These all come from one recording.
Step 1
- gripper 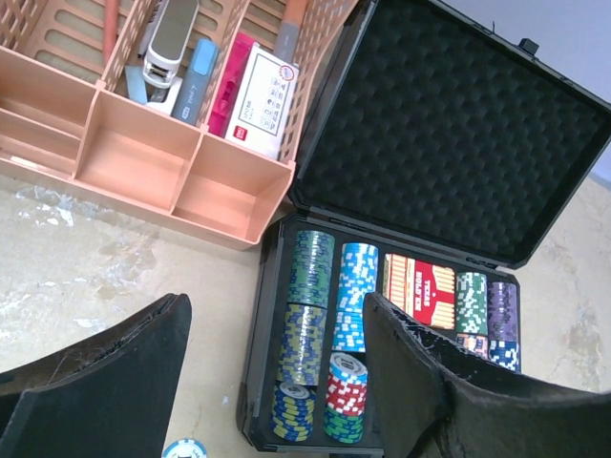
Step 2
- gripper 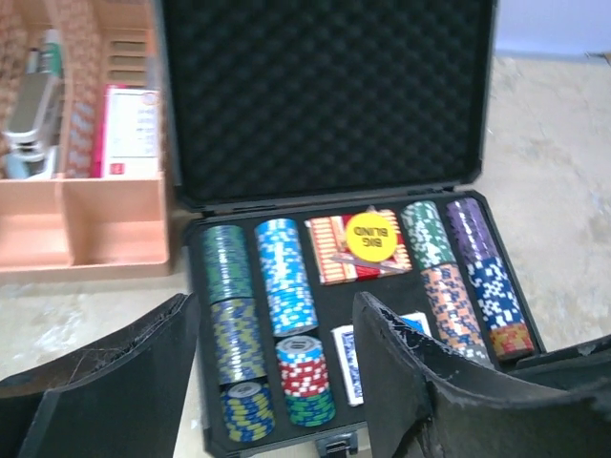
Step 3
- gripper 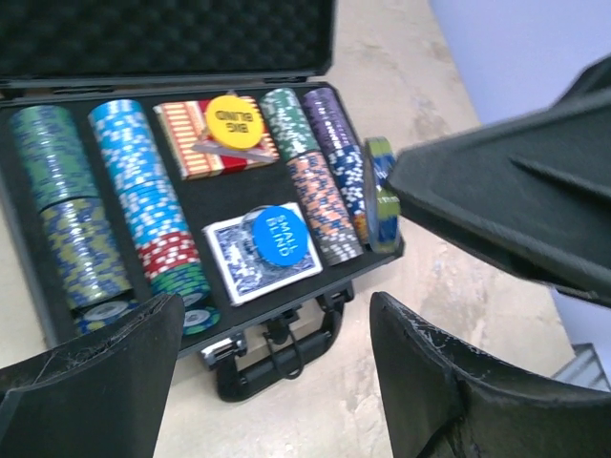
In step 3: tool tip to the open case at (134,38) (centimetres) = 28.7
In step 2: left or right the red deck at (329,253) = right
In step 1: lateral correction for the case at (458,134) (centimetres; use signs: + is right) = 17.5
